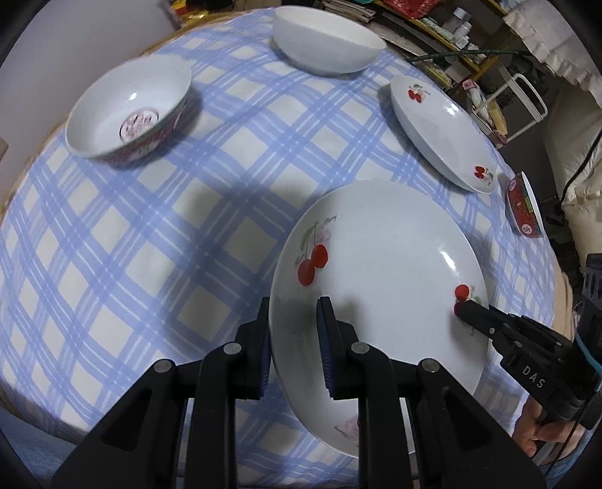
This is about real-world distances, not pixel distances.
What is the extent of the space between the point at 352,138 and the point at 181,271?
0.18 meters

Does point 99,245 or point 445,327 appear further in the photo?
point 445,327

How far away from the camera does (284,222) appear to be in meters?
0.17

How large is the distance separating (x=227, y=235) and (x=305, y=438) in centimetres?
16.9

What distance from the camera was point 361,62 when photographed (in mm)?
185

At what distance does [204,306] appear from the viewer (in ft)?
0.46

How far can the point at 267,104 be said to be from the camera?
18.1 centimetres

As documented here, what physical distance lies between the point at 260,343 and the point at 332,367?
0.096 feet

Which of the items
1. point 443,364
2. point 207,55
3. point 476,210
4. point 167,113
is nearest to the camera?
point 167,113

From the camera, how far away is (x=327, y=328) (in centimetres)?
9.3

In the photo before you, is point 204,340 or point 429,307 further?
point 429,307

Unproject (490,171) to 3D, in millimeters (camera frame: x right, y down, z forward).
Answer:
(261, -99, 222)

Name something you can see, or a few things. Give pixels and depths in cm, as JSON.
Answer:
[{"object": "pink-patterned bowl", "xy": [128, 113], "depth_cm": 14.5}]

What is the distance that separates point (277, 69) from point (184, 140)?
0.428 ft

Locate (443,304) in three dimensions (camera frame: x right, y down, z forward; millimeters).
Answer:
(122, 50, 163)

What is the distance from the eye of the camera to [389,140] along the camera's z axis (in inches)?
8.15

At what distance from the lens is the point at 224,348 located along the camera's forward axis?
76 millimetres

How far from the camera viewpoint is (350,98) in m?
0.21
